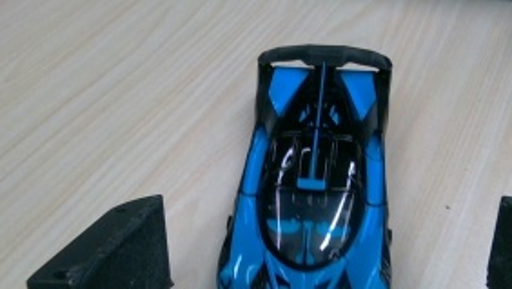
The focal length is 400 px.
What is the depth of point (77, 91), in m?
0.243
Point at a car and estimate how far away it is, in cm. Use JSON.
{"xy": [304, 273], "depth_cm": 15.1}
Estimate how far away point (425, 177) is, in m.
0.199
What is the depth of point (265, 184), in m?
0.169
